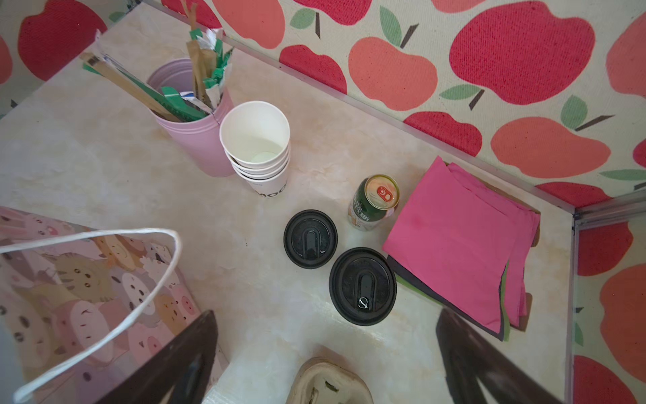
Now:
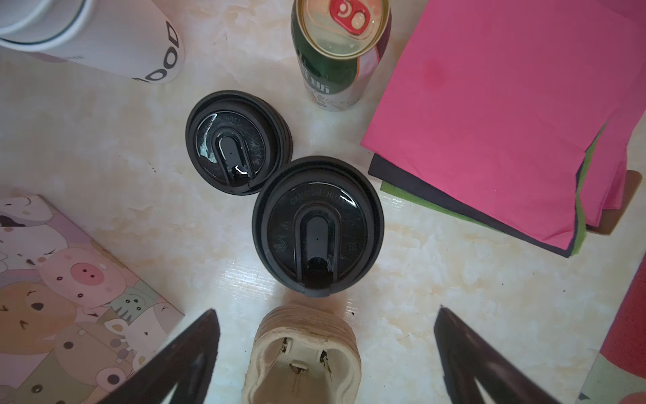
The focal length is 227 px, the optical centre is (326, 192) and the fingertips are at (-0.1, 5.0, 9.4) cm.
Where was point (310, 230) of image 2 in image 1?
[363, 281]
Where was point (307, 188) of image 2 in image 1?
[363, 260]
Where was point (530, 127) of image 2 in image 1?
[468, 257]
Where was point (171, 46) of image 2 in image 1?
[285, 183]
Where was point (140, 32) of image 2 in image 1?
[284, 178]
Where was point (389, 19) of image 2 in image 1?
[399, 198]
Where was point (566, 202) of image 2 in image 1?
[494, 304]
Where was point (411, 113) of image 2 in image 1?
[407, 238]
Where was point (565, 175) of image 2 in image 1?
[492, 288]
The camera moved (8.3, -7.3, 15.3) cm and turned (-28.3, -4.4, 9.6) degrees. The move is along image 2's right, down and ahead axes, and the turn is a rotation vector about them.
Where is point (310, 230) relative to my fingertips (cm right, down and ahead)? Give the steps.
In image 1: (363, 281)
Lens distortion: small
Without the rotation = (363, 281) rotated by (28.3, 4.4, -9.6) degrees = (383, 157)
Parallax in x = 383 - 310 = 73 px
Pixels from centre = 383 - 326 = 57 px
Depth = (focal length · move right - pixels from centre · move ahead) / parallax = (227 · 8.3 - 57 · 15.3) / 73 = (1884.1 - 872.1) / 73 = 1012 / 73 = 13.9 cm
Right of the camera ≈ -0.9 cm
Down from the camera ≈ 2.1 cm
From the fingertips = (right, down, depth) - fingertips = (-0.9, 2.1, 13.9) - (-0.1, 5.0, 9.4) = (-0.8, -2.9, 4.5) cm
Is that point where the fingertips would close? no
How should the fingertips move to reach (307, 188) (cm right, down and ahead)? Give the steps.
In image 1: (363, 260)
Lens distortion: small
Without the rotation = (363, 260) rotated by (28.3, 4.4, -9.6) degrees = (382, 137)
Parallax in x = 382 - 307 = 75 px
Pixels from centre = 382 - 326 = 56 px
Depth = (focal length · move right - pixels from centre · move ahead) / parallax = (227 · 8.3 - 56 · 15.3) / 75 = (1884.1 - 856.8) / 75 = 1027.3 / 75 = 13.7 cm
Right of the camera = (x - centre x) · depth / focal length = (307 - 326) · 13.7 / 227 = -1.1 cm
Down from the camera = (y - centre y) · depth / focal length = (188 - 192) · 13.7 / 227 = -0.2 cm
From the fingertips = (right, down, depth) - fingertips = (-1.1, -0.2, 13.7) - (-0.1, 5.0, 9.4) = (-1.0, -5.2, 4.3) cm
Is that point where the fingertips would close? no
